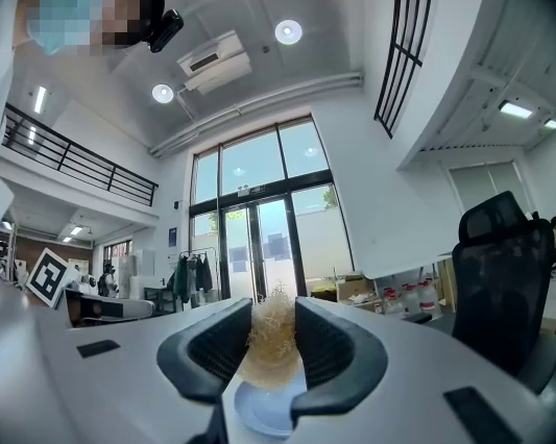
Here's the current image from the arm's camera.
Estimate the distance from the camera to pixel (x=321, y=178). (Unit: m) Return JSON.
=> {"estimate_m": 2.93}
i need the depth for pixel (x=367, y=127)
(Unit: m) Return JSON.
=> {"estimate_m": 2.61}
How far into the scene is pixel (x=194, y=278), counting from the camera in m? Return JSON.
=> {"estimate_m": 2.75}
Which of pixel (x=321, y=272) or pixel (x=272, y=233) is the shorter distance from the camera? Return JSON.
=> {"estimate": "pixel (x=321, y=272)"}
Is it the case that pixel (x=169, y=264) lies farther from the camera than pixel (x=334, y=241)? Return JSON.
=> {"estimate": true}
Using depth, how far is pixel (x=194, y=278) from pixel (x=334, y=241) in m? Return JSON.
=> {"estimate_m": 2.72}
